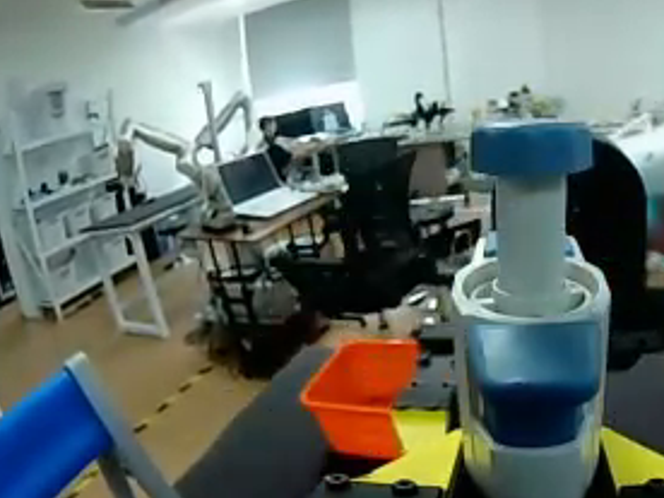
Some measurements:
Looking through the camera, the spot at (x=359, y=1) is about 538.1 cm away.
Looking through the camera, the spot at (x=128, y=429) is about 39.6 cm away.
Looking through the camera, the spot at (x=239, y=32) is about 648.9 cm away.
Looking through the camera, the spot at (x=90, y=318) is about 388.2 cm away.
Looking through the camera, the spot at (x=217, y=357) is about 278.1 cm away.
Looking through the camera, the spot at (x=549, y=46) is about 443.6 cm away.
